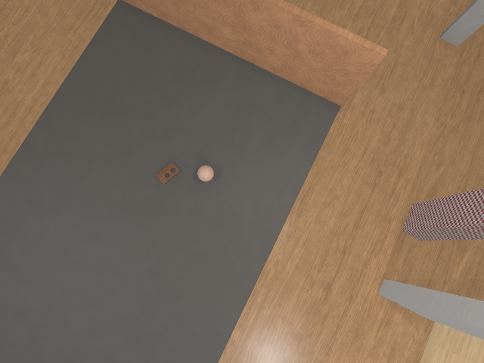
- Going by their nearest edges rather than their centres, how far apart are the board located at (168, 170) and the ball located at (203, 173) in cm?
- 6.7 centimeters
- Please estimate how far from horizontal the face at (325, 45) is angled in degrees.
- 90°
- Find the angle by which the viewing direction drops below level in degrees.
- 79°
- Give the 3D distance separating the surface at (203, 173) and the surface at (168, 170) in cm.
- 13.6 centimeters
